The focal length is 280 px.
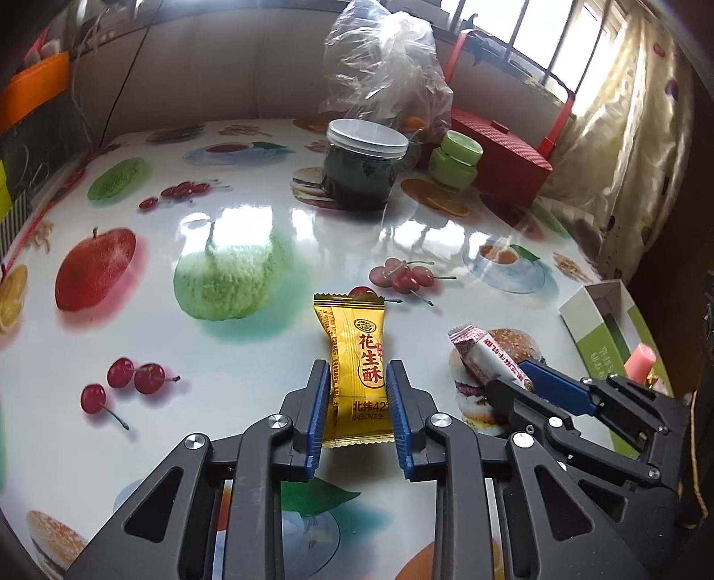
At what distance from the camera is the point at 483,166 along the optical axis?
0.300m

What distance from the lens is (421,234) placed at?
22.3 centimetres

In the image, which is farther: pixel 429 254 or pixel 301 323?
pixel 429 254

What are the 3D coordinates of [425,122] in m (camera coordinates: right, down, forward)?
(0.086, -0.216, 0.276)

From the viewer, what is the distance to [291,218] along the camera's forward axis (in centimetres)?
20.0

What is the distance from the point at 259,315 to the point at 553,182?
0.759 m

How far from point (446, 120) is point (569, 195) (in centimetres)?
53.2

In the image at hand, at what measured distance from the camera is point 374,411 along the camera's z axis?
0.357 feet

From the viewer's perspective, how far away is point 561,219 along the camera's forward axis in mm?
492

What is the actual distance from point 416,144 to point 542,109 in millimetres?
485

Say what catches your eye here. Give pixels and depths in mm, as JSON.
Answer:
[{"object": "yellow snack", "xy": [359, 373], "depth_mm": 114}]

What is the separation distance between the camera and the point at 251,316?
143 millimetres

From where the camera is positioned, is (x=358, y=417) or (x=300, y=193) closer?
(x=358, y=417)

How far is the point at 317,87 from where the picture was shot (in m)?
0.341

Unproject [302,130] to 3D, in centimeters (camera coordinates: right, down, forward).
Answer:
(-7.2, -23.3, 32.2)

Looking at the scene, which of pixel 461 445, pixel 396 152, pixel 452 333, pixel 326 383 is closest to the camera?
pixel 461 445

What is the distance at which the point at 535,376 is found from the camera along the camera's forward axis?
0.134 m

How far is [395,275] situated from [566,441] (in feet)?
0.476
